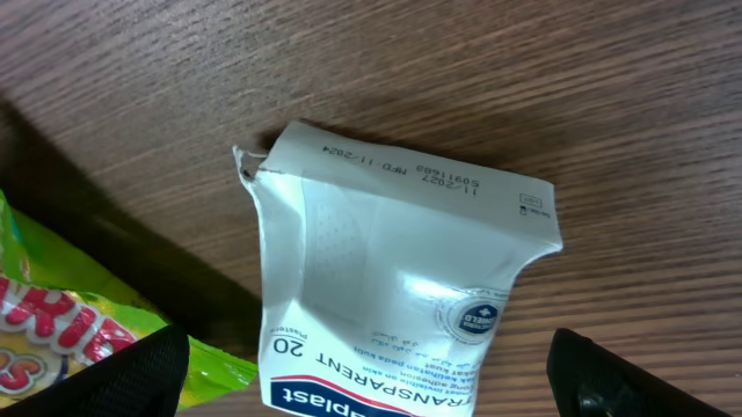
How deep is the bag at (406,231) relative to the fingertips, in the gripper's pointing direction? 1.1 centimeters.
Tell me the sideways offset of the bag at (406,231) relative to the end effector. Right 1.0 centimeters.
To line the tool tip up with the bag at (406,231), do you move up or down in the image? Up.
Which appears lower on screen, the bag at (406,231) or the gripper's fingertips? The gripper's fingertips.
